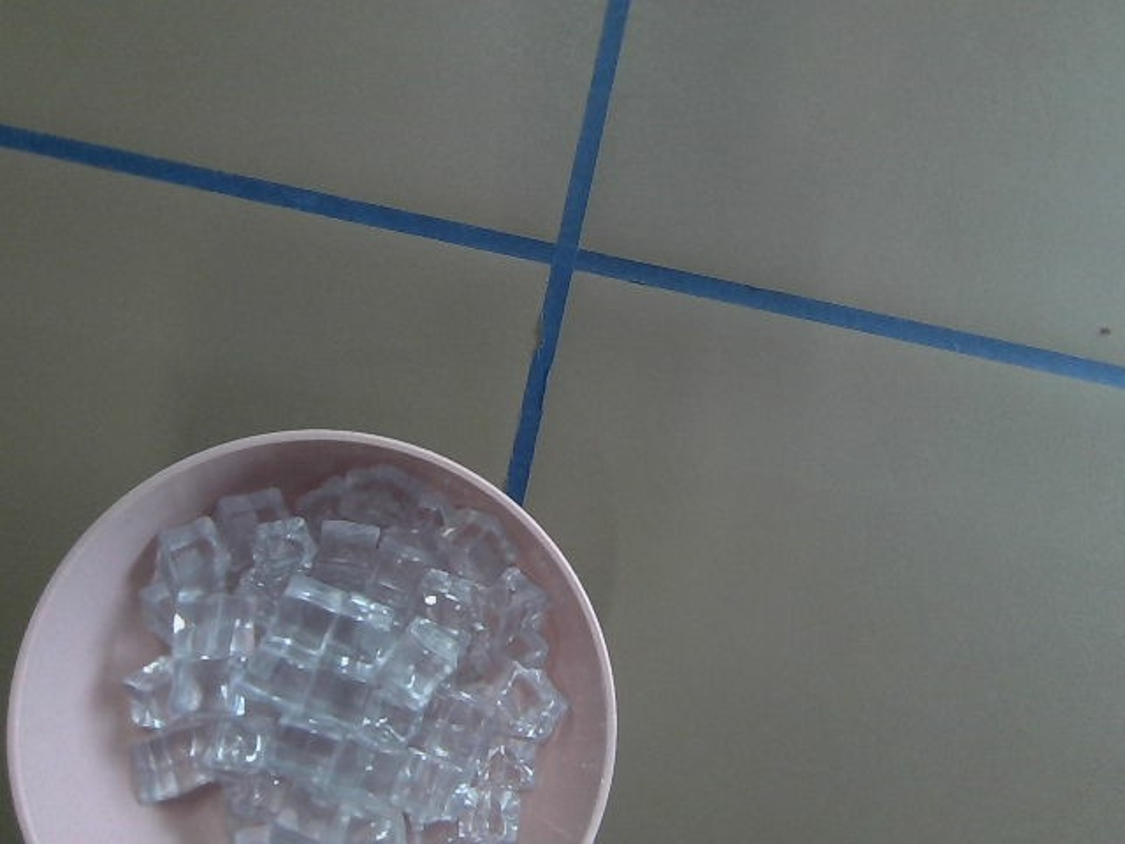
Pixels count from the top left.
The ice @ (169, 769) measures 2.8 cm across.
